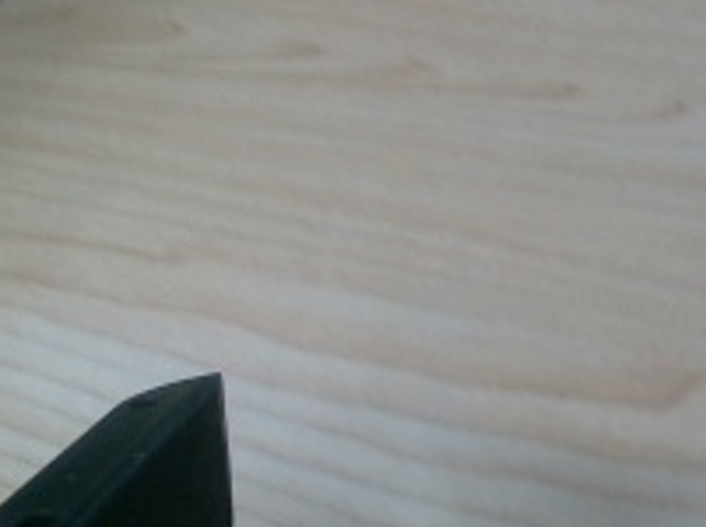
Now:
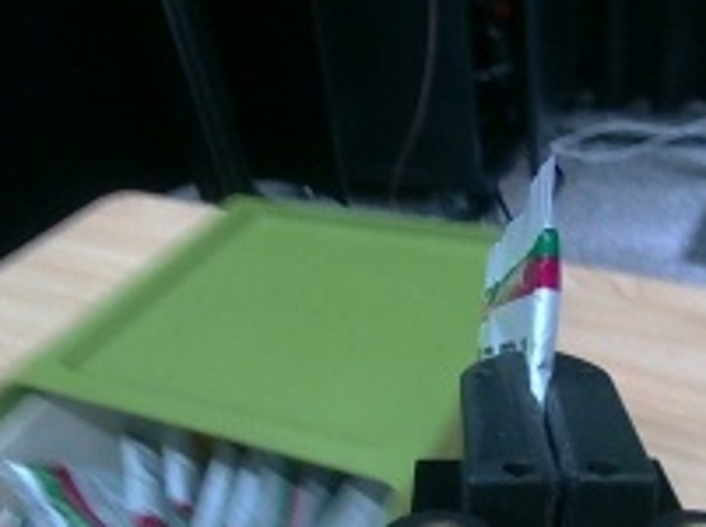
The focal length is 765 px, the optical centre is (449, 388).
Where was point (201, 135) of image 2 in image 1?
out of view
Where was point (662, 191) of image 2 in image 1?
out of view
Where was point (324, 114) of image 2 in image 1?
out of view
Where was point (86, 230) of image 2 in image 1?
out of view
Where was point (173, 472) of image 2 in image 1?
out of view
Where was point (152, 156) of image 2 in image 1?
out of view
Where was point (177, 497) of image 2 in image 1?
out of view
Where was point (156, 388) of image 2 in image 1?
out of view
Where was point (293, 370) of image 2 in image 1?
out of view
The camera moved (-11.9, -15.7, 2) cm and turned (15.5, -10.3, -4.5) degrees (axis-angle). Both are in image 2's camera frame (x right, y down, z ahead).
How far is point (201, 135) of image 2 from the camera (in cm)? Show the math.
In image 1: out of view, so can't triangulate
Estimated depth ≈ 132.6 cm
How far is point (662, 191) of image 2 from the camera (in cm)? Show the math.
In image 1: out of view, so can't triangulate
Estimated depth ≈ 168.9 cm
